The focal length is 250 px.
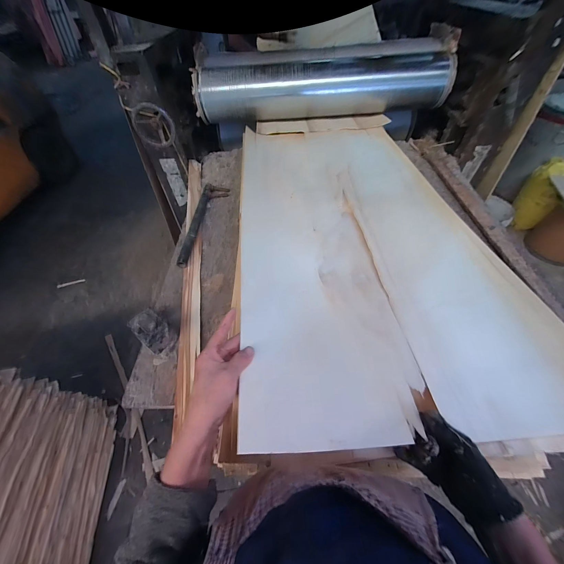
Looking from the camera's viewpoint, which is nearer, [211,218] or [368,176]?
[368,176]

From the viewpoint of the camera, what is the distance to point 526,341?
475 mm

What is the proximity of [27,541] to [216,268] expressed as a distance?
0.959m

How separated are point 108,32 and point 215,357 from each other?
1.157 metres

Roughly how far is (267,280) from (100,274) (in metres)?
1.843

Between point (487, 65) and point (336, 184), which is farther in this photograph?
point (487, 65)

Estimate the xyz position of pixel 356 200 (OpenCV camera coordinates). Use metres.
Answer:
(0.240, -0.263, 0.792)

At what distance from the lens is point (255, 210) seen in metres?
0.668

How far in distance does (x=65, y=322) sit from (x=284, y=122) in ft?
5.894

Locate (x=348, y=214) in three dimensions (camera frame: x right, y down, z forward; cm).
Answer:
(20.3, -20.7, 74.8)

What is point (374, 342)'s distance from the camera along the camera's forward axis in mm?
454

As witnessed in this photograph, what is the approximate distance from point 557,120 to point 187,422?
8.206 feet

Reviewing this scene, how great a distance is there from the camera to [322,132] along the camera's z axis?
1.095 meters

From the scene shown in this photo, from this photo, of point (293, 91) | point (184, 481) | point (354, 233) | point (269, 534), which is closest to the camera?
point (269, 534)

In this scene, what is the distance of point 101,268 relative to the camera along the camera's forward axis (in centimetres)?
183.1

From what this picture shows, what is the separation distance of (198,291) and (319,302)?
0.422 m

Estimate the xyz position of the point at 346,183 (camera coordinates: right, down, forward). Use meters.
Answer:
(0.225, -0.341, 0.853)

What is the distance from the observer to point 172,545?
0.248 m

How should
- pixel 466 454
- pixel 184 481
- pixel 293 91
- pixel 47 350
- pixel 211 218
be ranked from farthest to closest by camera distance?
1. pixel 47 350
2. pixel 293 91
3. pixel 211 218
4. pixel 466 454
5. pixel 184 481

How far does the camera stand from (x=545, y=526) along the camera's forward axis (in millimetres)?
917

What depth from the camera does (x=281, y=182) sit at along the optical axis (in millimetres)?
812

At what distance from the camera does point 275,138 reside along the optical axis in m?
1.067
